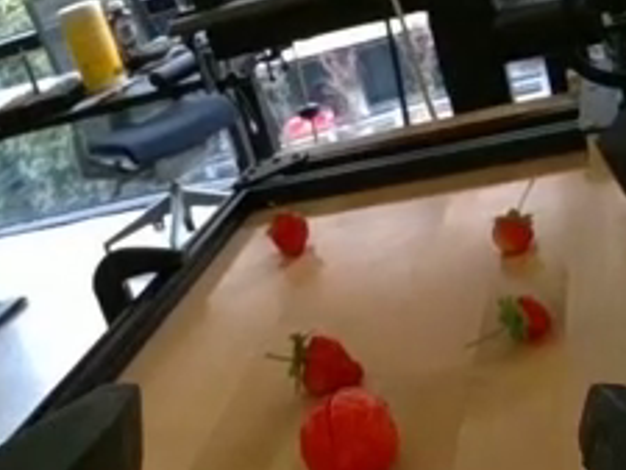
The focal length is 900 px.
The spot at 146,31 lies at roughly 94.8 inches from the camera.
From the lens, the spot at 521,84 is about 43.5 inches away.
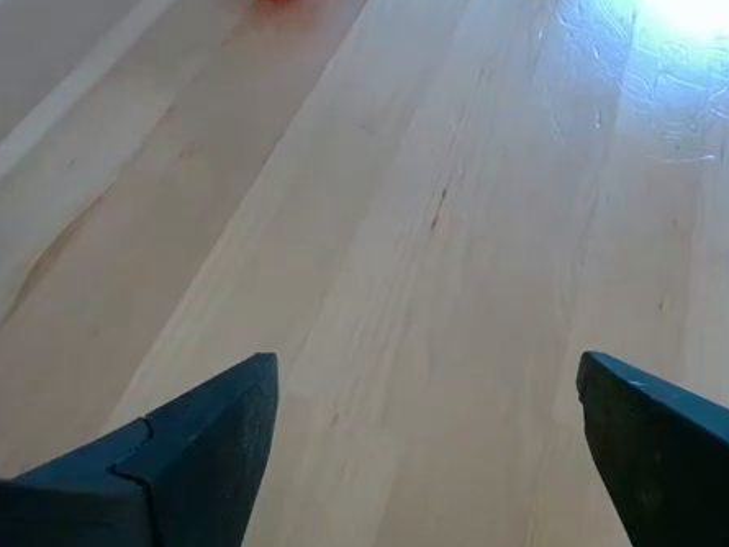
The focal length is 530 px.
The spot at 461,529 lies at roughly 6.7 inches from the camera.
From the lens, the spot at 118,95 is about 8.8 inches away.
